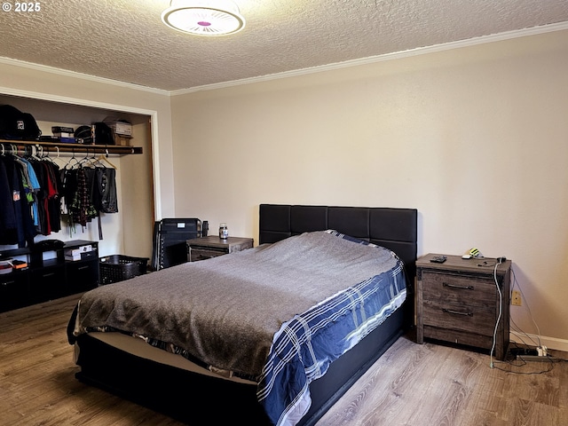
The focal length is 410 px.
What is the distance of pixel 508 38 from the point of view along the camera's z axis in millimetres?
3082

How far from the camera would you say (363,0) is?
245cm

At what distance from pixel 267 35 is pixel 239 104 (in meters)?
1.56

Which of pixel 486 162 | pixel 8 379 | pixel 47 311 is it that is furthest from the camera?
pixel 47 311

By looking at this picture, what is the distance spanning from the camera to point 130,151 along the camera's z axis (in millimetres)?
5277

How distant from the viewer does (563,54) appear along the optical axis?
9.57 ft

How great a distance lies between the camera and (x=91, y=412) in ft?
7.66

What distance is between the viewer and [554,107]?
297 cm

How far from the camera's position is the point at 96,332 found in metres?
2.50

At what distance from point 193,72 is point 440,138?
243 cm

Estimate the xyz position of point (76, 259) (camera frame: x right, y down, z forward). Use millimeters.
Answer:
(-2331, 524, 4660)

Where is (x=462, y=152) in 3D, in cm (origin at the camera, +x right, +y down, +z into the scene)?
(143, -49, 332)

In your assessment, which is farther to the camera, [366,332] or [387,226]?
[387,226]

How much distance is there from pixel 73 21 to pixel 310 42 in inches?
65.7

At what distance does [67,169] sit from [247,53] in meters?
2.72

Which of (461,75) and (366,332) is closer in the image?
(366,332)

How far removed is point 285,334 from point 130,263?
3450 mm

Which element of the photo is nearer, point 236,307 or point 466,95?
point 236,307

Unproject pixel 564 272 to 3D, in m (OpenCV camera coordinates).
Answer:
(2.04, 0.43, 3.01)

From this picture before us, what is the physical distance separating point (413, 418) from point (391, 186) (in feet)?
6.47

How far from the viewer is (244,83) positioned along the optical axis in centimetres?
447

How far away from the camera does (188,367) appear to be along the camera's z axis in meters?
2.11

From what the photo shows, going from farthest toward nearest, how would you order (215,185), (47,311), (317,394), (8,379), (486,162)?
(215,185) → (47,311) → (486,162) → (8,379) → (317,394)
